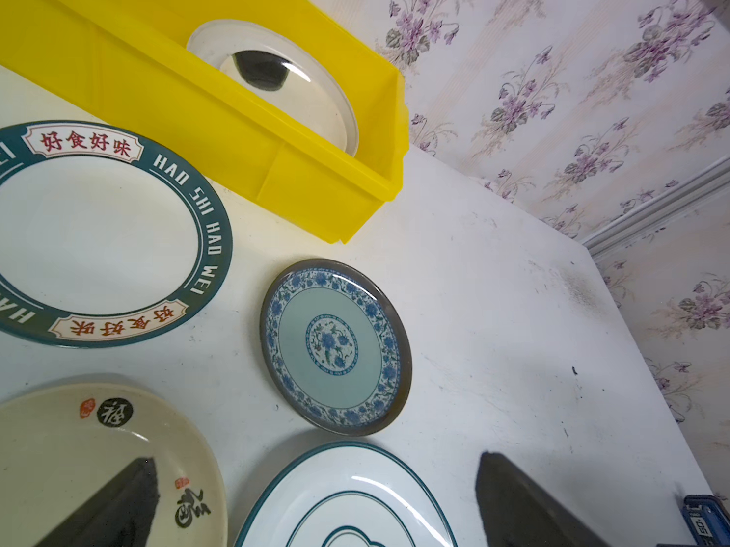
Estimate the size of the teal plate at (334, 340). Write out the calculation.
Actual size ~ 14.8 cm
Edge pixels: (280, 274), (391, 421)
Size in pixels = sqrt((391 - 280)**2 + (421 - 274)**2) = 184 px
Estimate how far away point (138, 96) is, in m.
0.267
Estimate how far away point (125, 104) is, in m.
0.275
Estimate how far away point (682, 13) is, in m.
0.481
